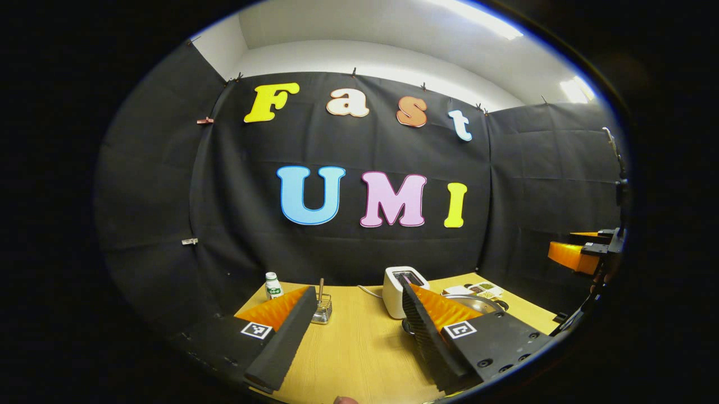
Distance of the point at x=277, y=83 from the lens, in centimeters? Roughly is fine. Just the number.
81
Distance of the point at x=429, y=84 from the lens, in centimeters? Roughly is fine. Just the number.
103
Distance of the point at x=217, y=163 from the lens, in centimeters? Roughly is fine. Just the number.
73
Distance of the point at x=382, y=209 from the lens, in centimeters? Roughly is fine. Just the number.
93
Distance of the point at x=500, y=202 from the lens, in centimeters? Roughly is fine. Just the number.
104
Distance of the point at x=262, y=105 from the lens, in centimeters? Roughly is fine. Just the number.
80
